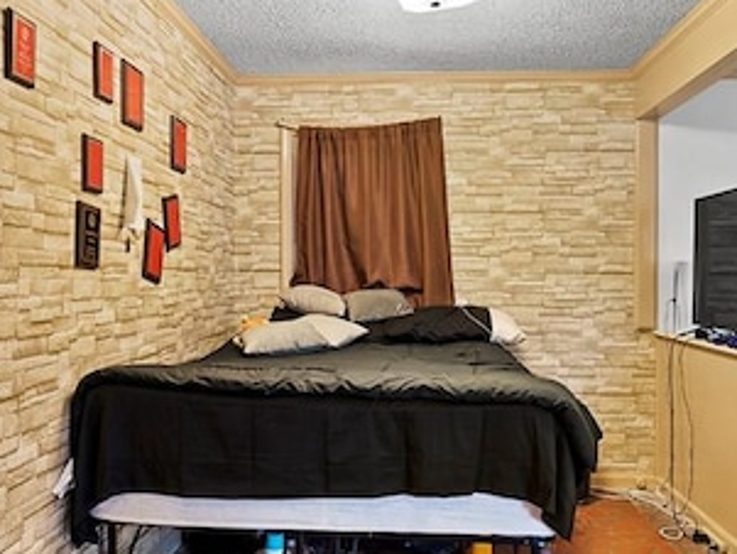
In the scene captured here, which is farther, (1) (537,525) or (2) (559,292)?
(2) (559,292)

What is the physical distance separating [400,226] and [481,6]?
135cm

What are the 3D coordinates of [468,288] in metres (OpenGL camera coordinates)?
(0.59, -0.07, -3.89)

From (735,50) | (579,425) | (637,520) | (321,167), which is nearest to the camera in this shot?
(579,425)

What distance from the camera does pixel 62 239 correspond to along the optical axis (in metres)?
2.02

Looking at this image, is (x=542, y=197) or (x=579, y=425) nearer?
(x=579, y=425)

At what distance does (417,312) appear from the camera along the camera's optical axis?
3732 millimetres

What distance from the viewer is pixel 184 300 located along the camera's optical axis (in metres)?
3.15

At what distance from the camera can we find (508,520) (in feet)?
6.53

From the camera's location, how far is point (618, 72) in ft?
12.6

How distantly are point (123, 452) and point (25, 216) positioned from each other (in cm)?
76

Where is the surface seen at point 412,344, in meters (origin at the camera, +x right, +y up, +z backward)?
(0.23, -0.36, -3.45)

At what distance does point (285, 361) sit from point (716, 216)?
2.21 m

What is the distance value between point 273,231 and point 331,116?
0.76 meters

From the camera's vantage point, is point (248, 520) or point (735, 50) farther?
point (735, 50)

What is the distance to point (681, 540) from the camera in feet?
9.96

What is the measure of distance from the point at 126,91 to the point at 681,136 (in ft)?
9.88

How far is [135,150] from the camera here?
2576 millimetres

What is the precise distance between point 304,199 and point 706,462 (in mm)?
2541

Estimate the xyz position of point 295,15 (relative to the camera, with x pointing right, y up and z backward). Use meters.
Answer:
(-0.32, 1.16, -3.03)

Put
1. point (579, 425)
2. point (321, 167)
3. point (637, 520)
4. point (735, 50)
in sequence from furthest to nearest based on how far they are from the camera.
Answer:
point (321, 167)
point (637, 520)
point (735, 50)
point (579, 425)

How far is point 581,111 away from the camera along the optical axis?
153 inches

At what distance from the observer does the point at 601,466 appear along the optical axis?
3.82 meters
